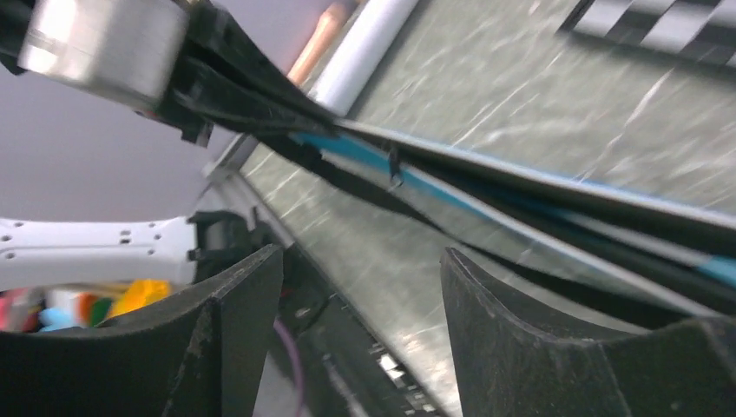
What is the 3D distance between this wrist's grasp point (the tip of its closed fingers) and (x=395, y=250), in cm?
31.4

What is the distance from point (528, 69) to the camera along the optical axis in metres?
0.446

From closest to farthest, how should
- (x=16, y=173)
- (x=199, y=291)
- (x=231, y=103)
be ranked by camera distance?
(x=199, y=291) → (x=231, y=103) → (x=16, y=173)

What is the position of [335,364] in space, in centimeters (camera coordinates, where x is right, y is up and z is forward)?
(-4.7, -18.7, 44.7)

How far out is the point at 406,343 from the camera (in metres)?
0.411

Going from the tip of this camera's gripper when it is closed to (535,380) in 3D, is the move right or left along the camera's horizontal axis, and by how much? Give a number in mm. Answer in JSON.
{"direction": "right", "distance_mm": 32}

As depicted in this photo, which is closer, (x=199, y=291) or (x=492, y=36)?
(x=199, y=291)

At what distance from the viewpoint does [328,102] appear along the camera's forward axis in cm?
55.0

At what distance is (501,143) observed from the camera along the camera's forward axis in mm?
433

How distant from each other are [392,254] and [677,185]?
0.945ft

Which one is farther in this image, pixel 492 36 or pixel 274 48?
pixel 274 48

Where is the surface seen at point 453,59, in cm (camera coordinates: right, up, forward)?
(10.8, 20.2, 51.5)

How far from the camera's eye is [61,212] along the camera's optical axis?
59.7 centimetres

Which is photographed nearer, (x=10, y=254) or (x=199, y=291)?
(x=199, y=291)

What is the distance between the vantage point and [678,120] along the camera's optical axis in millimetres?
343

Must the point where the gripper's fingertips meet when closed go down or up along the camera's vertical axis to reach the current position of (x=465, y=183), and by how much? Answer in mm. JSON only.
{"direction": "up", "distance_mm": 33}

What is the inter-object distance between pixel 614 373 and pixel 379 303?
41.2 centimetres

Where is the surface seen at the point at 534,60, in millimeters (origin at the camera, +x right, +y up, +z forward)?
(190, 174, 447)

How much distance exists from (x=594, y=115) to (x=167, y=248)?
0.468 metres

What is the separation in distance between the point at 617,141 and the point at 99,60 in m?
0.408

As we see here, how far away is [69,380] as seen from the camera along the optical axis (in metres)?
0.050

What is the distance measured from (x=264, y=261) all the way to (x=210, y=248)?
333 millimetres

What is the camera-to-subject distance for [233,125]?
0.749 feet

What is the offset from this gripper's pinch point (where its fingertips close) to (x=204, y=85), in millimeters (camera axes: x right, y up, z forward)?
(-80, 80, 39)

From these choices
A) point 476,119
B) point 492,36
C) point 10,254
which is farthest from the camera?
point 492,36

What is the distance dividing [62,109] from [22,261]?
303mm

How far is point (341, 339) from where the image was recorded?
17.91 inches
